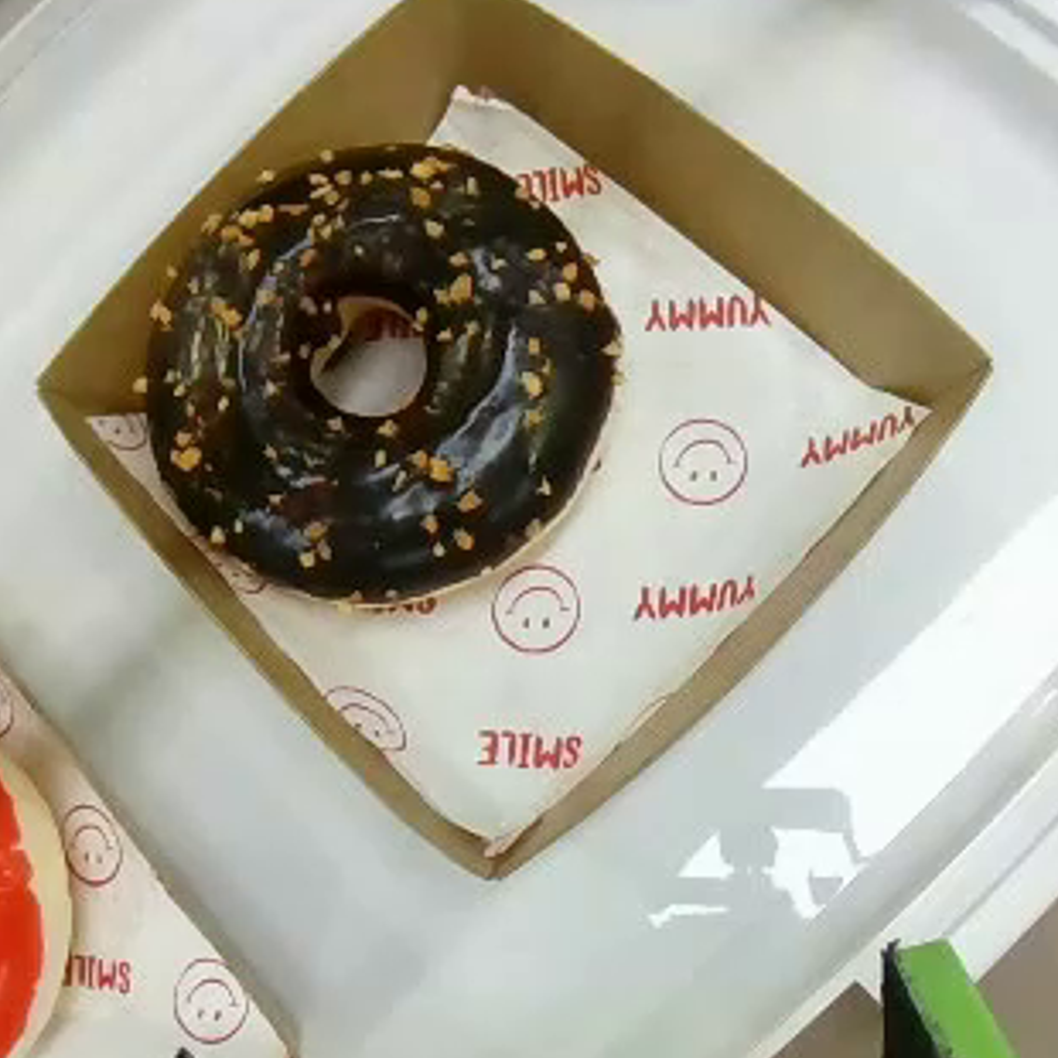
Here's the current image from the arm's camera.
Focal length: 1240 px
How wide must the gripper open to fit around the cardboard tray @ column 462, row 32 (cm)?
I'd say 14.7cm.

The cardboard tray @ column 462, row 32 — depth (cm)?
Around 25.2cm.

